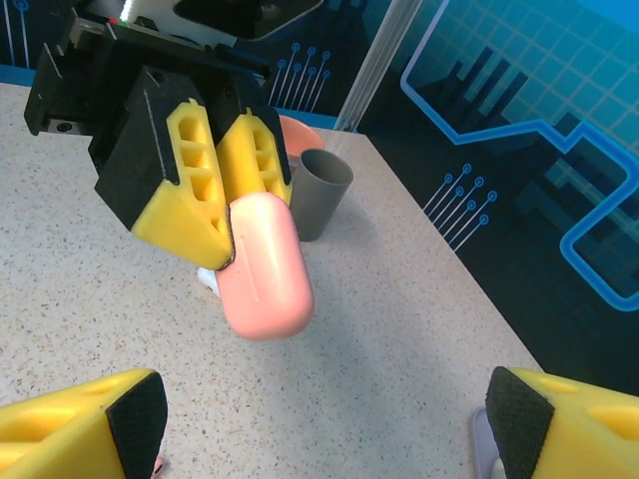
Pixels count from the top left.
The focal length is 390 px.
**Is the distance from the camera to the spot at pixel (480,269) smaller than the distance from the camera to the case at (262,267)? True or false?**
False.

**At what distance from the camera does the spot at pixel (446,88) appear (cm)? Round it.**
74 centimeters.

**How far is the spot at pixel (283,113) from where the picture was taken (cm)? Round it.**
88 centimeters.

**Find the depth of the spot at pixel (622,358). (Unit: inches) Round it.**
20 inches.

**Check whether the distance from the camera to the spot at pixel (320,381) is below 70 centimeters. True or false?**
True.

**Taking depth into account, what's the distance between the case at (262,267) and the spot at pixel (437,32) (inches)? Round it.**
31 inches.

